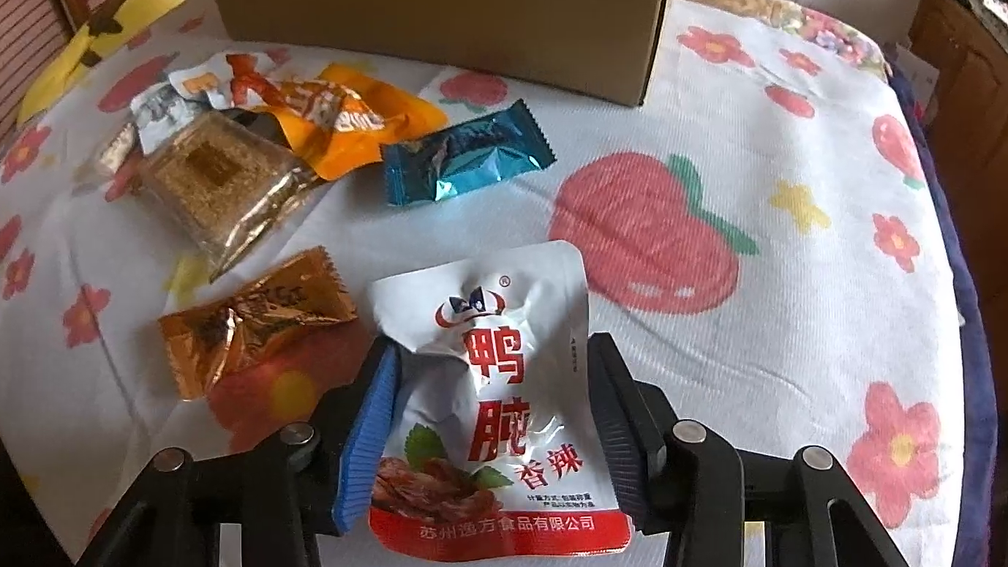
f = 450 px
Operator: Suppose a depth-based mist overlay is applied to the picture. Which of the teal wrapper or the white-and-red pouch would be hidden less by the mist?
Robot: The white-and-red pouch
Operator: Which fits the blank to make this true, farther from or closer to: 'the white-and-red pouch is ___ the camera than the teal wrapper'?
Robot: Closer to
